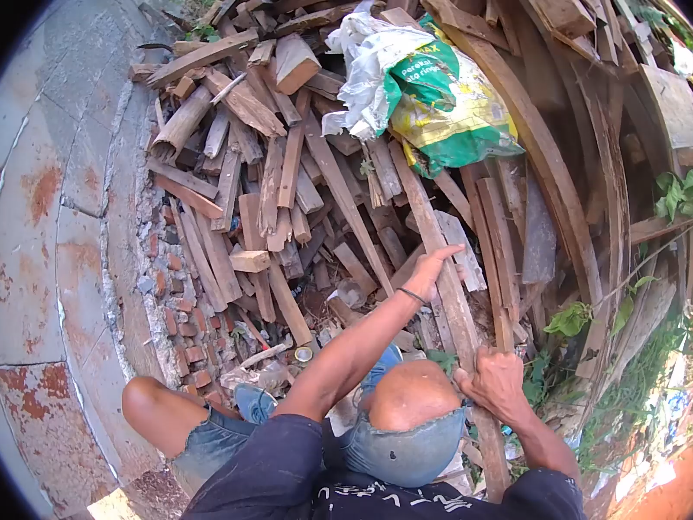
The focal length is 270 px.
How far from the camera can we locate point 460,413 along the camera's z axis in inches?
7.72

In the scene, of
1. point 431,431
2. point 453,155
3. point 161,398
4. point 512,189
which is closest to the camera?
point 431,431

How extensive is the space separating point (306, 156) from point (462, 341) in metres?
0.737

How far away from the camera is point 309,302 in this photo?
119.6 centimetres

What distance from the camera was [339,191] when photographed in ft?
2.555

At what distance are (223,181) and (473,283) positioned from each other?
2.767 ft

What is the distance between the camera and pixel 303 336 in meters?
0.848

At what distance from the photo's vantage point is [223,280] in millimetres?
810

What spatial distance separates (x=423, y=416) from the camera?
7.47 inches

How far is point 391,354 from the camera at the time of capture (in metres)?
0.582

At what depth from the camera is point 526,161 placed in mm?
524

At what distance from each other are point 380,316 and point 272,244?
523mm

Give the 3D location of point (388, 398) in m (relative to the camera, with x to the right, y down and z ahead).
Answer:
(0.035, 0.122, 0.211)

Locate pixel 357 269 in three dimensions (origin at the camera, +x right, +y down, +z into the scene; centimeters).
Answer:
(4.4, 3.9, 111.7)

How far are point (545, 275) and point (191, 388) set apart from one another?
98.5cm

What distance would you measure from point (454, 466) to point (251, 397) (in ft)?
2.096

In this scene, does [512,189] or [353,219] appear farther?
[353,219]

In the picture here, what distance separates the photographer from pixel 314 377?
1.018 ft

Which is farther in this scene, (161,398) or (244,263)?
(244,263)

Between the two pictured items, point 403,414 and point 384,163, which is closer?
point 403,414

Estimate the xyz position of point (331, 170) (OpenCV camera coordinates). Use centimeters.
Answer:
(-4.9, -27.2, 77.7)

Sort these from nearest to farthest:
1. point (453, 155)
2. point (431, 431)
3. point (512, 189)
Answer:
1. point (431, 431)
2. point (453, 155)
3. point (512, 189)

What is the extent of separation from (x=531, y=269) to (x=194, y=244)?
102.2 centimetres
